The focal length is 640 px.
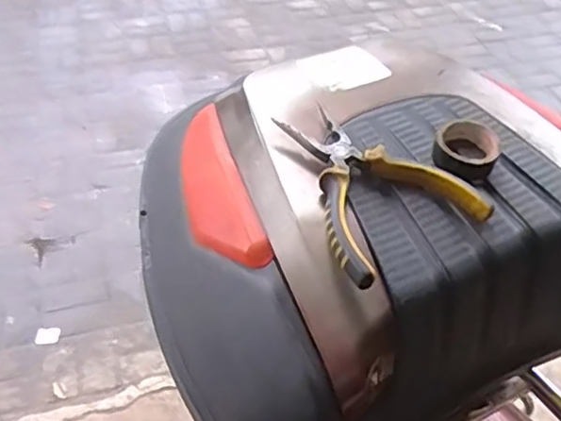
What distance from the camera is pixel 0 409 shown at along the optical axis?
1.720 m

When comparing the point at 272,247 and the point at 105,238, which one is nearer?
the point at 272,247

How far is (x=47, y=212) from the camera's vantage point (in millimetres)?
2252

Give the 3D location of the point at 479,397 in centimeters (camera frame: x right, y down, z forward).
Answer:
(20.1, 18.9, 63.7)

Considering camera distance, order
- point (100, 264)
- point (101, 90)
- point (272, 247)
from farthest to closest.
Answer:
point (101, 90), point (100, 264), point (272, 247)

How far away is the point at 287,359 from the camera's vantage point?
0.391 metres

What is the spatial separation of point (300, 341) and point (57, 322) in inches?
68.10

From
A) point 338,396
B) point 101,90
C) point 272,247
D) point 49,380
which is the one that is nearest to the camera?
point 338,396

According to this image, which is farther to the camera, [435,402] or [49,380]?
[49,380]

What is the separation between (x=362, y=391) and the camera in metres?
0.379

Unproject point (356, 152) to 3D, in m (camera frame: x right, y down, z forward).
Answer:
(0.052, -0.039, 0.432)

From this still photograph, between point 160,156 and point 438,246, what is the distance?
0.863ft

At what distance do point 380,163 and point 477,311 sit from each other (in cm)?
11.7

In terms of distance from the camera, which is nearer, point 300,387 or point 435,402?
point 300,387

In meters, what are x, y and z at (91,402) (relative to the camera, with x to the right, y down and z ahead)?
(-0.504, 0.513, 1.719)

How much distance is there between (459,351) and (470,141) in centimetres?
15.2

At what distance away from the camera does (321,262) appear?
39.8 centimetres

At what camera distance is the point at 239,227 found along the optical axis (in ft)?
1.404

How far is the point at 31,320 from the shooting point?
6.413ft

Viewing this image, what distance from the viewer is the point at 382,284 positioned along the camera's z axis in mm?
382

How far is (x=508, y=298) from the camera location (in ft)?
1.411

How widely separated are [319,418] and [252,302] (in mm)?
84

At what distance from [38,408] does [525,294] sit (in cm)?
158.5
